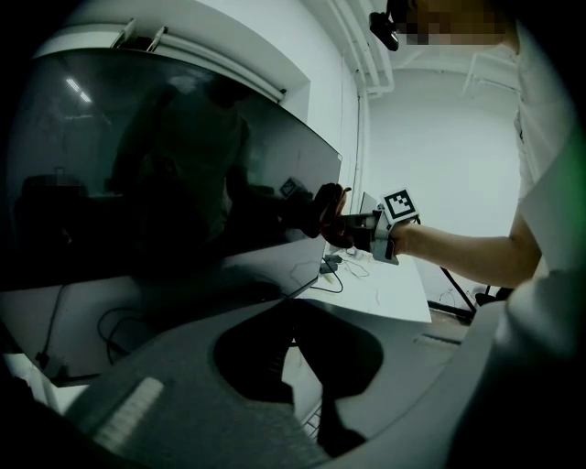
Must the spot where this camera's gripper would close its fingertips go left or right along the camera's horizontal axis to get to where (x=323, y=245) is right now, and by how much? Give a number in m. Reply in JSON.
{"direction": "right", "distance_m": 0.080}

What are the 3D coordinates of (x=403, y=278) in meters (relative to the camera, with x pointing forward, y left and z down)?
(0.656, -0.651, 0.270)

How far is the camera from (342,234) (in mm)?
320

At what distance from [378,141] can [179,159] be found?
6.881 ft

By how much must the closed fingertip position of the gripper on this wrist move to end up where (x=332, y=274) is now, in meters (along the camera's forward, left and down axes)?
(0.554, -0.198, 0.161)

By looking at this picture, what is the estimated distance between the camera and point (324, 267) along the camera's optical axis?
61.9cm

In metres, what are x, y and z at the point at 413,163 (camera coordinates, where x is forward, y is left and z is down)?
(1.226, -1.447, -0.816)

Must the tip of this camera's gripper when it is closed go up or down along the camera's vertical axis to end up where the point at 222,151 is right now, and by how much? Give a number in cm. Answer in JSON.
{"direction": "up", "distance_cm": 13.7}

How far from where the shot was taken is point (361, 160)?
1.393m

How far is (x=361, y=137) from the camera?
1346 mm

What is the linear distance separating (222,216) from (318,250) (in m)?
0.262

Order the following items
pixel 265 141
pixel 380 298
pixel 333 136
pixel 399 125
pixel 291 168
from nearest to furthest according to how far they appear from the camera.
pixel 265 141 → pixel 291 168 → pixel 380 298 → pixel 333 136 → pixel 399 125

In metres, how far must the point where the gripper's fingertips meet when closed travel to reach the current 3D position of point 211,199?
0.127

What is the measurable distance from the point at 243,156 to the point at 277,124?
74 millimetres

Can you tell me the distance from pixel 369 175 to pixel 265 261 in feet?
6.073

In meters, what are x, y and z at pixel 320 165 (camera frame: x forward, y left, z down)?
(0.260, -0.059, -0.135)

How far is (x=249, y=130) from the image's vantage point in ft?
0.446

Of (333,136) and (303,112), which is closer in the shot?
(303,112)

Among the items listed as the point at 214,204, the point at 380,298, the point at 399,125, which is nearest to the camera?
the point at 214,204

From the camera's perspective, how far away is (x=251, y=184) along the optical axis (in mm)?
161

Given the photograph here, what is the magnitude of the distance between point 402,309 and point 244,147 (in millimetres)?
680

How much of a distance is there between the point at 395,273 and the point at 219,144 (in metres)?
0.981

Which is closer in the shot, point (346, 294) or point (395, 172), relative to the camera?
point (346, 294)

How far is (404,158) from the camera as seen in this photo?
127.9 cm

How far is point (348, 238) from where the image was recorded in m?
0.323

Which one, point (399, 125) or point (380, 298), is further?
point (399, 125)

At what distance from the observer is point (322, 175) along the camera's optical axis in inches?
10.82
